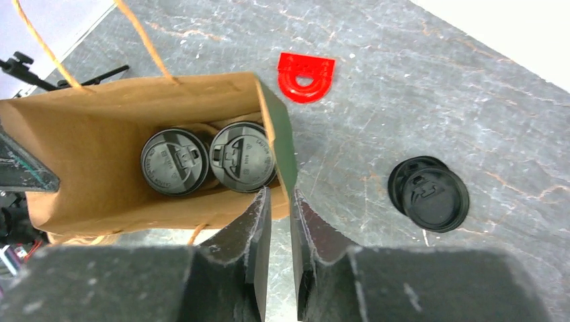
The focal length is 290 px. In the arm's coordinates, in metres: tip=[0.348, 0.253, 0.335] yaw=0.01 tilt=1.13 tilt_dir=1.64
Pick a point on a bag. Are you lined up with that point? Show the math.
Bag: pixel (84, 127)
Spot straight below the gripper: (308, 220)
Gap right in the image ≈ -0.200 m
Gap up in the image ≈ 0.077 m
Image right, in the arm's axes = (cos(yaw), sin(yaw)) = (cos(0.01), sin(0.01)) = (1.000, 0.010)
Image up, in the arm's axes = (-sin(yaw), cos(yaw)) = (-0.010, 1.000)
Move = gap right × image right + gap up × image up = -0.200 × (1.000, 0.010) + 0.077 × (-0.010, 1.000) = (-0.201, 0.075) m
Goal = tip + move = (0.348, 0.253) + (-0.201, 0.075) = (0.147, 0.328) m
Length of the move = √((-0.201)² + 0.075²) = 0.215 m
Lined up (within 0.02 m)? 0.215 ≥ 0.02, so no
